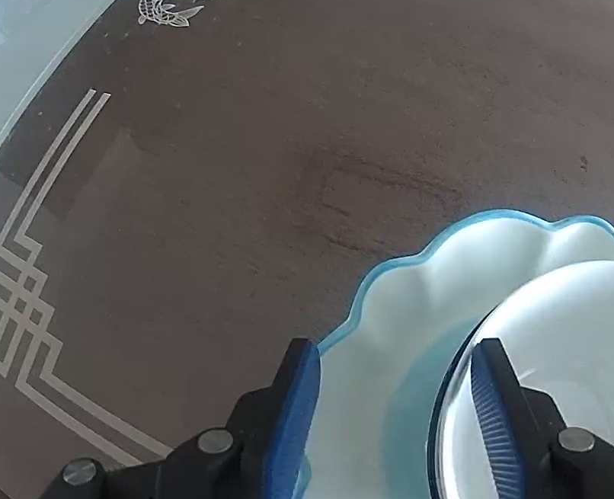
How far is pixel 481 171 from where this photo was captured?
0.746 feet

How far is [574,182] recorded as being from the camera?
21.9 cm

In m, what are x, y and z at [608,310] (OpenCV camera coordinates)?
(0.097, 0.021, 0.129)

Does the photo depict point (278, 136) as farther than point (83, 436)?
Yes

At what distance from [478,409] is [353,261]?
0.400 ft

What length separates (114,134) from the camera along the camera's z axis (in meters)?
0.265

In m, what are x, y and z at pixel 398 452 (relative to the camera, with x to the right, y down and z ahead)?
(0.035, 0.084, 0.177)

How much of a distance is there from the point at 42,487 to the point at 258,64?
0.888 feet

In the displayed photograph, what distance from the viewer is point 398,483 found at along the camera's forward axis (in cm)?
17.2

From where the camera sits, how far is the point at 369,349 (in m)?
0.158

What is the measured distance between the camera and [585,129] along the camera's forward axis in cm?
23.0

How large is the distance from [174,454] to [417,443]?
0.128 metres

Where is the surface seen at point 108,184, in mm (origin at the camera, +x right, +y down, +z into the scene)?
(-116, -36, 252)

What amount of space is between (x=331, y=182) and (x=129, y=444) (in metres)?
0.164

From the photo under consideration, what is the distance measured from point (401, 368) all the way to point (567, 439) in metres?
0.116

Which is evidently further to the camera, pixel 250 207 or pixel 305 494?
pixel 250 207

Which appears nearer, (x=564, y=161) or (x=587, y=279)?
(x=587, y=279)

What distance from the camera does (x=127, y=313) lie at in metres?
0.222

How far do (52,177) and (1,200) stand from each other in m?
0.046

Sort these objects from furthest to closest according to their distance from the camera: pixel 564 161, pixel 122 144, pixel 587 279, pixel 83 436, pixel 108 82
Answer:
pixel 108 82 → pixel 122 144 → pixel 564 161 → pixel 83 436 → pixel 587 279

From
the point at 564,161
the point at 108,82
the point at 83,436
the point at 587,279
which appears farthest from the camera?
the point at 108,82

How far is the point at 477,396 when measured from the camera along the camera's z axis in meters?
0.104

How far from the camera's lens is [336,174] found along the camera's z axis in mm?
236
